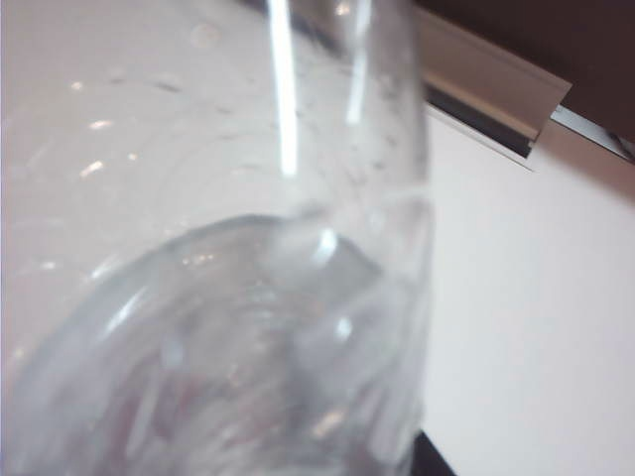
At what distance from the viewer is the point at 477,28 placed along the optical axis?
0.516m

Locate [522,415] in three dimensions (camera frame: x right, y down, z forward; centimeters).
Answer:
(9.9, 8.9, 22.6)

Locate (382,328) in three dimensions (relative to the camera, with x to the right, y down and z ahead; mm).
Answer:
(32, 50, 245)

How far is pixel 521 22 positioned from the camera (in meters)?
0.492

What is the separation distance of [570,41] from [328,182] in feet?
1.102

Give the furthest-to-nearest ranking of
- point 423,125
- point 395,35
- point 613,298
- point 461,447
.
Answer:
point 395,35
point 423,125
point 613,298
point 461,447

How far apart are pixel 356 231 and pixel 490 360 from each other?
0.381 feet

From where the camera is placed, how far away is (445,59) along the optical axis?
52.6 cm

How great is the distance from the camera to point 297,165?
13.62 inches

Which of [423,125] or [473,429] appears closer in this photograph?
[473,429]

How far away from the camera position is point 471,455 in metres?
0.202

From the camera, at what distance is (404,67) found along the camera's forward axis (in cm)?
51.0

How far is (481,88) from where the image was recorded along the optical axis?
0.520 m

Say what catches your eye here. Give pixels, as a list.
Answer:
- mineral water bottle [229, 298]

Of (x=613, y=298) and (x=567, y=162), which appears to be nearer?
(x=613, y=298)

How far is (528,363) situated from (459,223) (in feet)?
0.371

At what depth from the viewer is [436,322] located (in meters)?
0.254

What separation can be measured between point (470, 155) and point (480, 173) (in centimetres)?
2.7
